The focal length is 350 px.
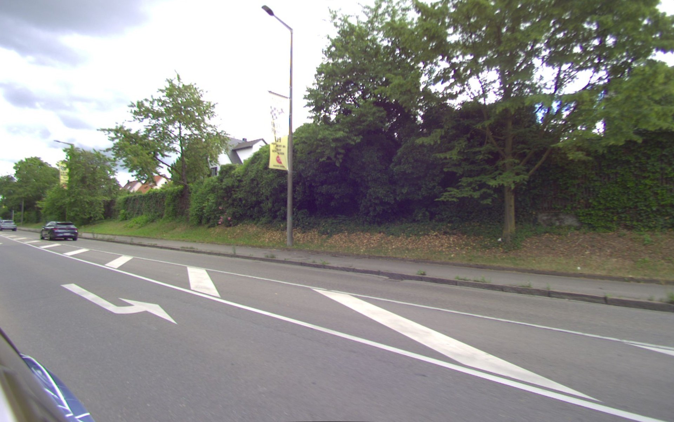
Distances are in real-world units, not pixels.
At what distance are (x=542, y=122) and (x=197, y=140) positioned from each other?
953 inches

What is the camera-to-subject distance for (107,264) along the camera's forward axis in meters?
11.4

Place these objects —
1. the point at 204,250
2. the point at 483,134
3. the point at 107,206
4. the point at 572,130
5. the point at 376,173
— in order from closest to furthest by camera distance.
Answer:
the point at 572,130 < the point at 483,134 < the point at 376,173 < the point at 204,250 < the point at 107,206

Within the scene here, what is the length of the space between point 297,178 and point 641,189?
13.9m

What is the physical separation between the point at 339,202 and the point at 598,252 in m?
10.7

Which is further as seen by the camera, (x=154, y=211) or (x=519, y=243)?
(x=154, y=211)

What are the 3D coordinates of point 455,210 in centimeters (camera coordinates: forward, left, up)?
(1495, -528, -4)

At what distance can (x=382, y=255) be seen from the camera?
13677mm

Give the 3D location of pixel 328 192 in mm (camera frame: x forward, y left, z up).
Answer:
(17330, 158, 812)

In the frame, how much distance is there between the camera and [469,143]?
43.3 feet

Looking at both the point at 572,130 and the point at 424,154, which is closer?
the point at 572,130

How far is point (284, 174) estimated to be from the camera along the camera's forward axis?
19328mm

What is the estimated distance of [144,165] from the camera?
23730 mm

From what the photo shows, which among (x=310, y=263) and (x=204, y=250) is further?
(x=204, y=250)

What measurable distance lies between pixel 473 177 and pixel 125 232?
3318 centimetres

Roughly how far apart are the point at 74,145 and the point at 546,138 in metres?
53.4

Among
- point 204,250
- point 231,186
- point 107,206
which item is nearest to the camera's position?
point 204,250

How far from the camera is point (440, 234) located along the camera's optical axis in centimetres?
1464

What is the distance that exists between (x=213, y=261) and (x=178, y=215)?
72.6 feet

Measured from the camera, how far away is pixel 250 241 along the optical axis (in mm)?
20078

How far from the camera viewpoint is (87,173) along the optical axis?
140ft

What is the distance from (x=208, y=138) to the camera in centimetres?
2869

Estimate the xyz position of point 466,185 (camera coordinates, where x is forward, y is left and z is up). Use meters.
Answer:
(14.48, -5.58, 0.98)
